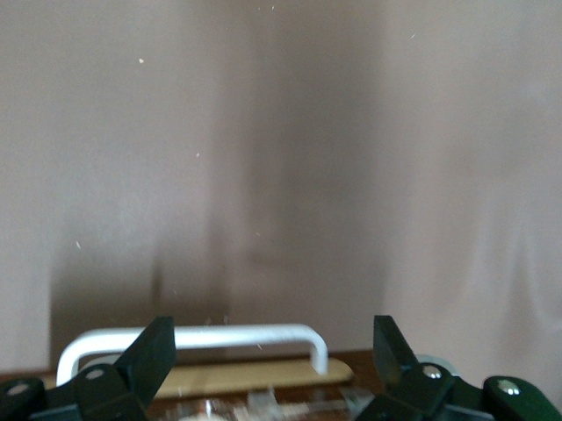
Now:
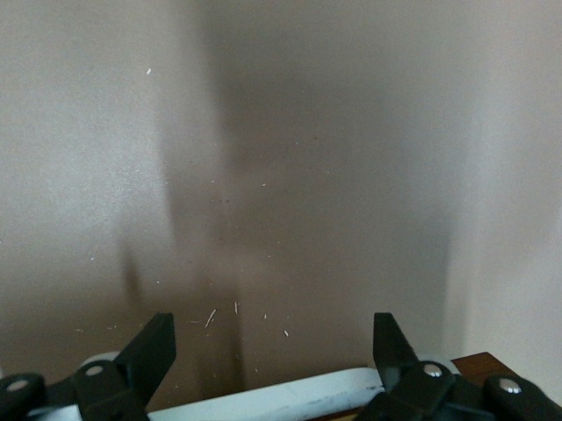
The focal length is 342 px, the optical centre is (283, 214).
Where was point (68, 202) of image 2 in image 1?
[128, 225]
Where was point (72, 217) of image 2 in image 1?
[128, 236]
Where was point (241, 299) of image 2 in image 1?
[230, 312]
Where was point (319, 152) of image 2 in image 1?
[296, 215]
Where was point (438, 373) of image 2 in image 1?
on the gripper
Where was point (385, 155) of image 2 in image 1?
[340, 223]
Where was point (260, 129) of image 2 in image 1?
[259, 195]
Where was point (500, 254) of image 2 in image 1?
[421, 306]
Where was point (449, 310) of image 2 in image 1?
hidden
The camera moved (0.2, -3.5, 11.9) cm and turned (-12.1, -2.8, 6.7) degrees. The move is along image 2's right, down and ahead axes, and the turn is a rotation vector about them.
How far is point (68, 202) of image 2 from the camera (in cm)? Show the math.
In image 1: (128, 225)
Lens distortion: small
Corrected for the turn = (128, 225) rotated by (12.1, 2.8, -6.7) degrees = (144, 170)
Disparity in x = 144 - 68 = 76 px
Pixels from centre = 144 - 283 = -139 px
Depth = (focal length · move right - pixels from centre · move ahead) / disparity = (342 · 0.2 - (-139) · 11.9) / 76 = (68.4 - (-1654.1)) / 76 = 1722.5 / 76 = 22.7 cm
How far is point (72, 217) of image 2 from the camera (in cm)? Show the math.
In image 1: (128, 236)
Lens distortion: small
Corrected for the turn = (128, 236) rotated by (12.1, 2.8, -6.7) degrees = (147, 181)
Disparity in x = 147 - 72 = 75 px
Pixels from centre = 147 - 283 = -136 px
Depth = (focal length · move right - pixels from centre · move ahead) / disparity = (342 · 0.2 - (-136) · 11.9) / 75 = (68.4 - (-1618.4)) / 75 = 1686.8 / 75 = 22.5 cm
